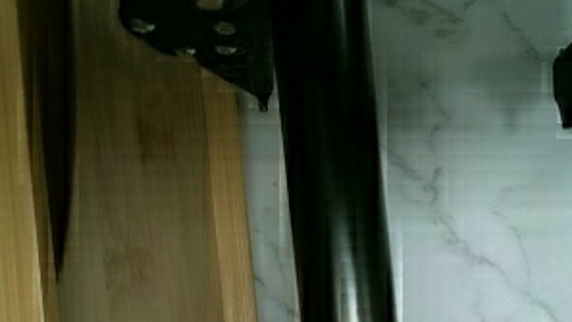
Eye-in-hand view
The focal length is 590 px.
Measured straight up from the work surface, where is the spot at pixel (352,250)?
9.0 cm
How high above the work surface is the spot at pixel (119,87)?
8.4 cm
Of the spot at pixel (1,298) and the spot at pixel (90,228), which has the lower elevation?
the spot at pixel (90,228)
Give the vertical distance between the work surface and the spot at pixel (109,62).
8.8 cm
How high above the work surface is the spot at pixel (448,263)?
0.0 cm
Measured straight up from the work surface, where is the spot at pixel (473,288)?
0.0 cm
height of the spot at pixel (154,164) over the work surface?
6.9 cm
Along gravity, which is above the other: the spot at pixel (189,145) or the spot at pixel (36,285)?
the spot at pixel (36,285)
